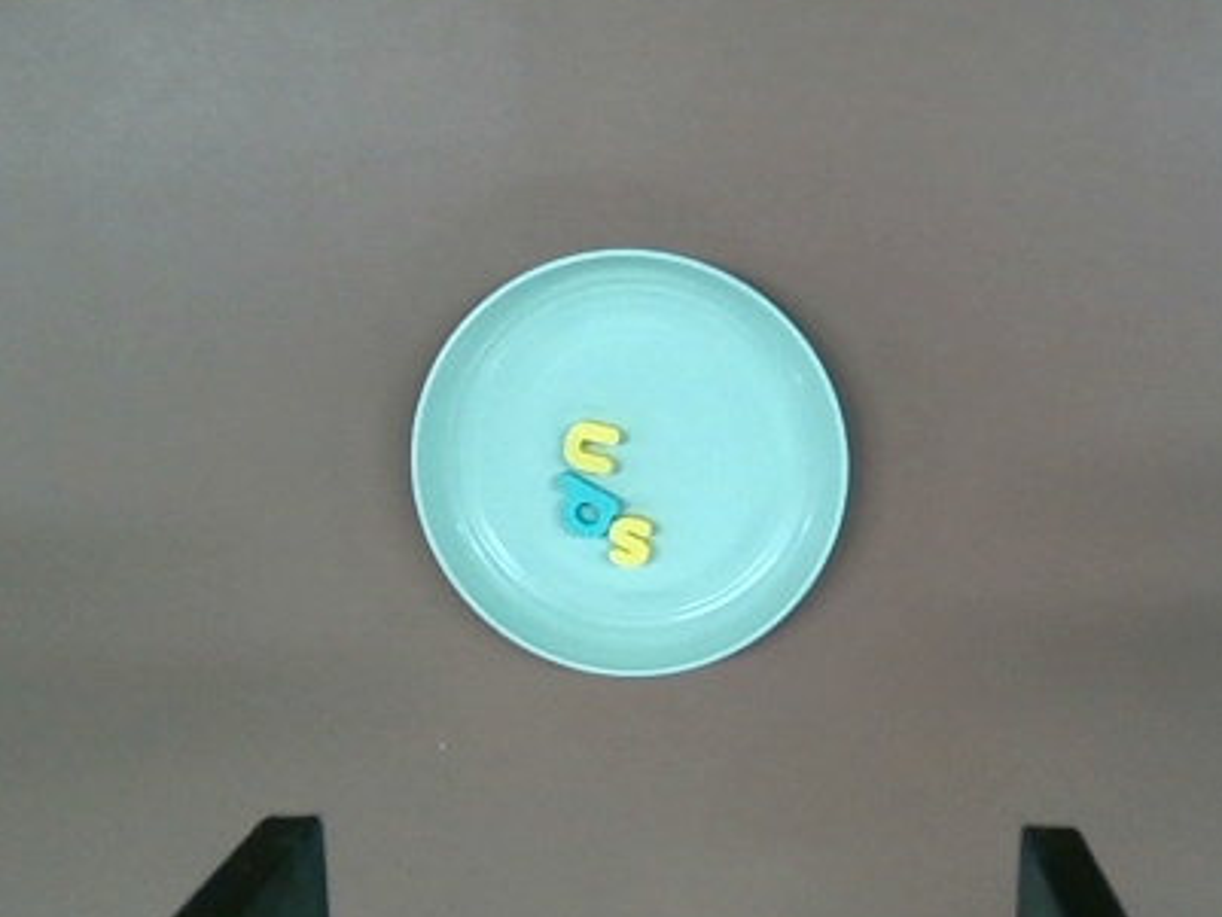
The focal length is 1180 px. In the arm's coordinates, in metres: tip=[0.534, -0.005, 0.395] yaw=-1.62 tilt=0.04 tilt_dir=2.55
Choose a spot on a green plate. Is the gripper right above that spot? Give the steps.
Green plate: at (720, 385)
Spot straight below the gripper: (746, 424)
Error right in the picture ≈ -0.012 m
Error up in the picture ≈ 0.019 m
Picture right, in the arm's axes = (cos(yaw), sin(yaw)) = (cos(-1.62), sin(-1.62)) = (-0.049, -0.999)
Picture up, in the arm's axes = (-sin(yaw), cos(yaw)) = (0.999, -0.049)
Move = error right · picture right + error up · picture up = -0.012 · (-0.049, -0.999) + 0.019 · (0.999, -0.049) = (0.020, 0.011) m
Target = tip + move = (0.534, -0.005) + (0.020, 0.011) = (0.554, 0.006) m
Length of the move = √(0.020² + 0.011²) = 0.023 m
Lined up (within 0.02 m)? 0.023 ≥ 0.02, so no
